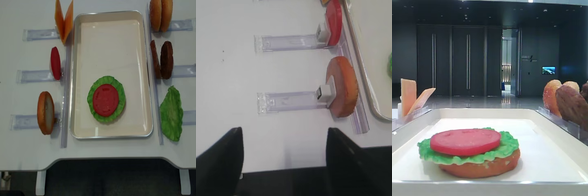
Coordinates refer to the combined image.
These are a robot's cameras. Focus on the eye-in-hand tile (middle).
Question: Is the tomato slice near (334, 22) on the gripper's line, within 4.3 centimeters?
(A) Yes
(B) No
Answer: B

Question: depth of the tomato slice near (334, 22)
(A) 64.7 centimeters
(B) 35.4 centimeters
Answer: B

